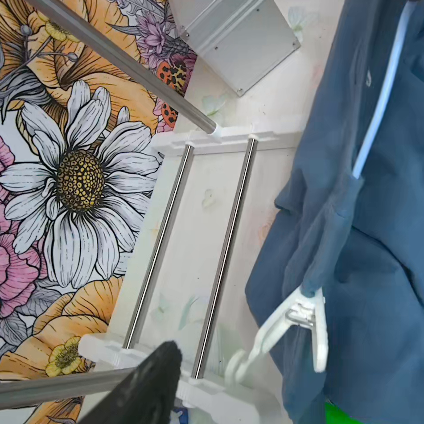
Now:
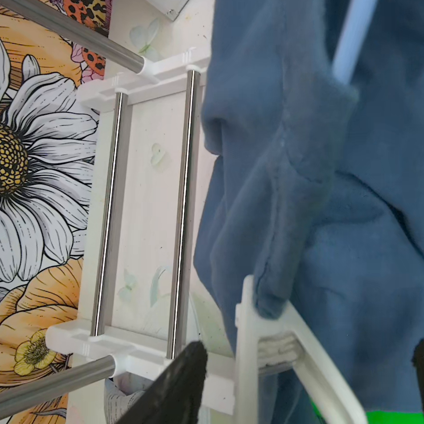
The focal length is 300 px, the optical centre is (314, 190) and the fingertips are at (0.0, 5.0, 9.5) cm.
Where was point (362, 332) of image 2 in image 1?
[374, 354]
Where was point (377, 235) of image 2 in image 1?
[392, 284]
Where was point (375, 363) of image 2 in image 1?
[381, 381]
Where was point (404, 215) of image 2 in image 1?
[411, 273]
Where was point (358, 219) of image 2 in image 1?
[380, 271]
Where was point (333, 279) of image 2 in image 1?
[358, 310]
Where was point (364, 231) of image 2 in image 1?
[383, 279]
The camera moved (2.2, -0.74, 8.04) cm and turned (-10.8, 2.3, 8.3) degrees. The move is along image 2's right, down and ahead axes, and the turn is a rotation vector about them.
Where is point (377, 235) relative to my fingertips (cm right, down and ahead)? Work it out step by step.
In image 1: (392, 284)
Lens distortion: small, but non-square pixels can throw off triangulation
Depth by eye: about 15.7 cm
Right of the camera: about 3.3 cm
Down from the camera: about 2.2 cm
From the fingertips = (right, down, depth) - fingertips = (3.3, 2.2, 15.7) - (0.0, 5.0, 9.5) = (3.3, -2.8, 6.2) cm
If I closed now, would that point be between the fingertips? no
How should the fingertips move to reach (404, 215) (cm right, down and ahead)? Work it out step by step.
In image 1: (411, 273)
Lens distortion: small, but non-square pixels can throw off triangulation
Depth by eye: about 15.8 cm
Right of the camera = (x - centre x) * depth / focal length = (404 - 314) * 15.8 / 300 = 4.7 cm
Down from the camera = (y - centre y) * depth / focal length = (215 - 190) * 15.8 / 300 = 1.3 cm
From the fingertips = (right, down, depth) - fingertips = (4.7, 1.3, 15.8) - (0.0, 5.0, 9.5) = (4.7, -3.7, 6.3) cm
If I closed now, would that point be between the fingertips? no
